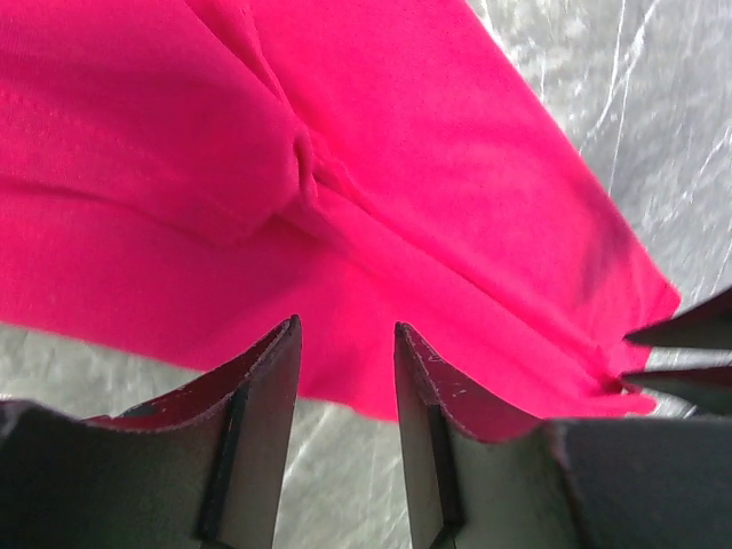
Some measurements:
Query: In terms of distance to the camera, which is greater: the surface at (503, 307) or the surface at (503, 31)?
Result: surface at (503, 307)
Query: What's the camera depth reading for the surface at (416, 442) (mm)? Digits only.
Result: 88
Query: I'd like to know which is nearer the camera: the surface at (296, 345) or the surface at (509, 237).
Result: surface at (296, 345)
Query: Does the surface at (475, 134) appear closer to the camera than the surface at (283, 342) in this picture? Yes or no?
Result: no
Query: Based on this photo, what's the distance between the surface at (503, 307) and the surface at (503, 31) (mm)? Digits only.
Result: 157
